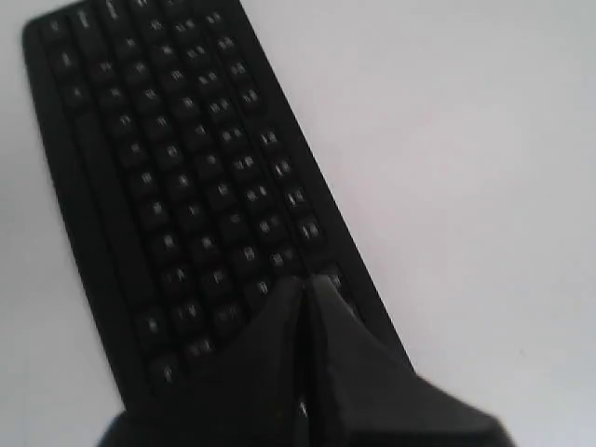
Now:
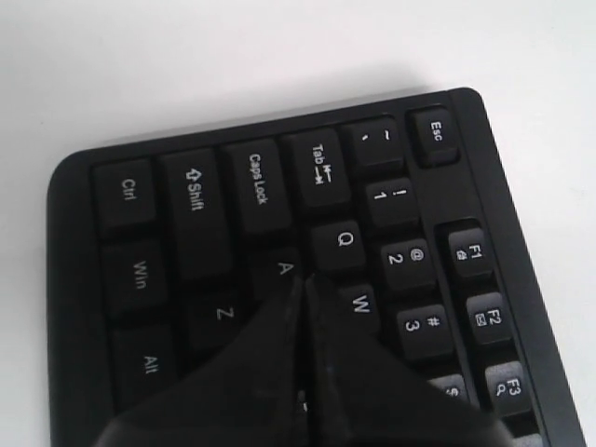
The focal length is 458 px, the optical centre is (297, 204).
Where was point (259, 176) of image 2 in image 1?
[117, 15]
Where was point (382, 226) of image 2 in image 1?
[177, 23]
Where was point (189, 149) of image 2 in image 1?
[84, 13]
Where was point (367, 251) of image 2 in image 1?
[172, 36]
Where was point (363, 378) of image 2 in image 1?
on the gripper
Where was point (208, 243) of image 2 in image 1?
[97, 46]
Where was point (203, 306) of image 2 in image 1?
[99, 71]
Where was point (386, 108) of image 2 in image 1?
out of view
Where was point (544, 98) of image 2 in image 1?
out of view
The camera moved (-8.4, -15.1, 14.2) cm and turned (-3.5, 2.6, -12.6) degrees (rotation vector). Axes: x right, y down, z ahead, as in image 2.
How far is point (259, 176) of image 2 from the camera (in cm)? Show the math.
Match in image 1: (117, 15)
Lens distortion: small
With the camera's turn undone = (117, 15) rotated by (3.5, -2.6, 12.6) degrees = (138, -61)
Disparity in y = -61 - 176 = -237 px
Pixels from centre = -61 - 204 = -265 px
Depth = (focal length * move down - pixels from centre * move ahead) / disparity = (458 * (-15.1) - (-265) * 14.2) / (-237) = (-6915.8 - (-3763)) / (-237) = -3152.8 / (-237) = 13.3 cm
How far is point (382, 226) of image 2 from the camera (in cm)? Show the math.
Match in image 1: (177, 23)
Lens distortion: small
With the camera's turn undone = (177, 23) rotated by (3.5, -2.6, 12.6) degrees = (198, -38)
Disparity in y = -38 - 226 = -264 px
Pixels from centre = -38 - 204 = -242 px
Depth = (focal length * move down - pixels from centre * move ahead) / disparity = (458 * (-15.1) - (-242) * 14.2) / (-264) = (-6915.8 - (-3436.4)) / (-264) = -3479.4 / (-264) = 13.2 cm
